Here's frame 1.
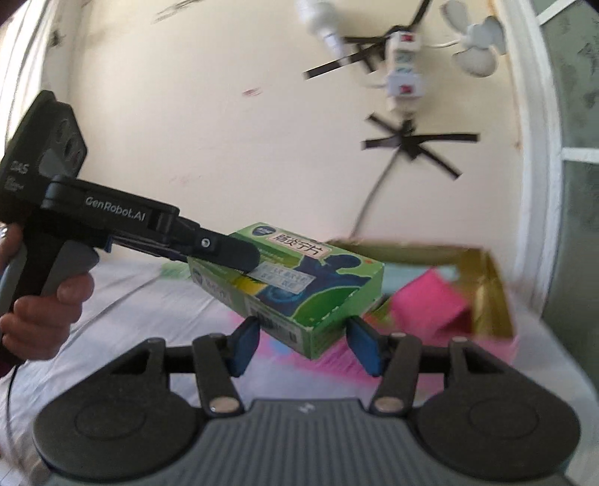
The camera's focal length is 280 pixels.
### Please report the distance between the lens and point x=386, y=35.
39.9 centimeters

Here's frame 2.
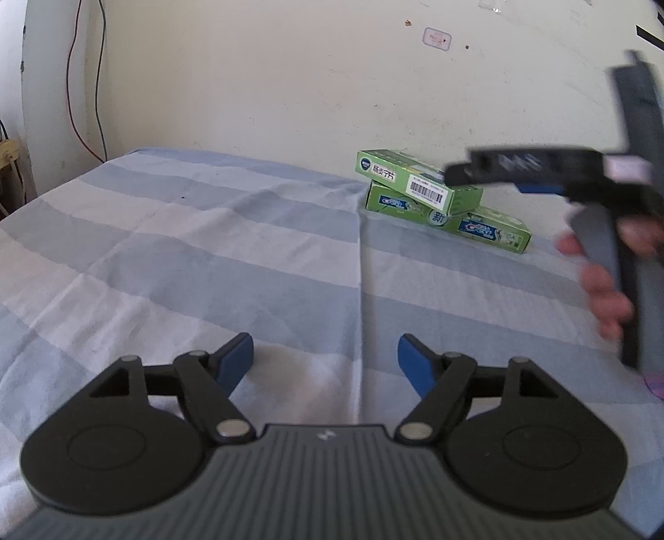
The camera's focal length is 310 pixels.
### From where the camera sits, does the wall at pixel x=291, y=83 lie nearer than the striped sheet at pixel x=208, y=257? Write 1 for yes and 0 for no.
0

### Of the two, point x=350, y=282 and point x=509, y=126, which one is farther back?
point x=509, y=126

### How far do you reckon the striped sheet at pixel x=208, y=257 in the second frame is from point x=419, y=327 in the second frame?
15.5 centimeters

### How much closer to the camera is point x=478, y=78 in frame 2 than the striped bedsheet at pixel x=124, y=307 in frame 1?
11.6 centimeters

